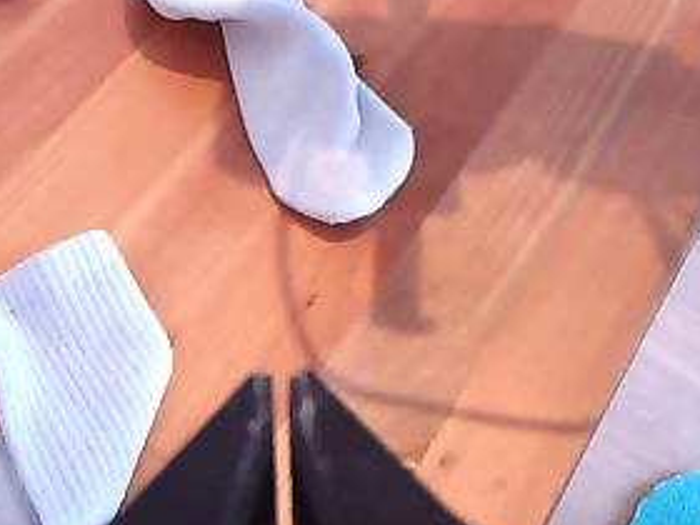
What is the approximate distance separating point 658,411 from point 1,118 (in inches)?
36.82

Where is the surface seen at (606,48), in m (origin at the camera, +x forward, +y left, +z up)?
(0.482, -0.107, 0.090)

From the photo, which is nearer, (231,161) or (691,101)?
(231,161)

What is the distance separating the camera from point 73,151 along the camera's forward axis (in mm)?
424

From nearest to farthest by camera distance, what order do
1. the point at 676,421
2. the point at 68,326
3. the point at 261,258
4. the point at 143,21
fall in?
the point at 68,326 → the point at 261,258 → the point at 143,21 → the point at 676,421

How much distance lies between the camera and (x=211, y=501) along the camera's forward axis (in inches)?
3.94

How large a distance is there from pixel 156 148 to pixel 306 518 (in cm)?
33.3

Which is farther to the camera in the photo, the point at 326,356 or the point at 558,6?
the point at 558,6

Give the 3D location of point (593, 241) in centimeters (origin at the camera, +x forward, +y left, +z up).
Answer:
(43.2, -9.0, 0.8)

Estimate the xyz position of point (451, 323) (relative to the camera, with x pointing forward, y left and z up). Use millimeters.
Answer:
(407, -35, -21)

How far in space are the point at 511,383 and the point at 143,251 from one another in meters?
0.137

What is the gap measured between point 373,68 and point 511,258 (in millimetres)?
99

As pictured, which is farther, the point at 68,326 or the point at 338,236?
the point at 338,236

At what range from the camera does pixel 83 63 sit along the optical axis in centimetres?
44.5

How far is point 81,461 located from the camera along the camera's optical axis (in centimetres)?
34.8

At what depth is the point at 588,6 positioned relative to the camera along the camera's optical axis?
49.4 cm

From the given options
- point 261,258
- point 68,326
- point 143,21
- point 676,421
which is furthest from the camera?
point 676,421

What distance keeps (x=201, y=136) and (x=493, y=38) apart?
13.4cm

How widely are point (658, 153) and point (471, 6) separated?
100mm

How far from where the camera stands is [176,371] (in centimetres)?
38.4

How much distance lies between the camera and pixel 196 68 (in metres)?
0.451

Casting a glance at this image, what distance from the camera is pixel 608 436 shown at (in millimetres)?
1202

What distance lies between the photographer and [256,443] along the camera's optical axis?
0.113m
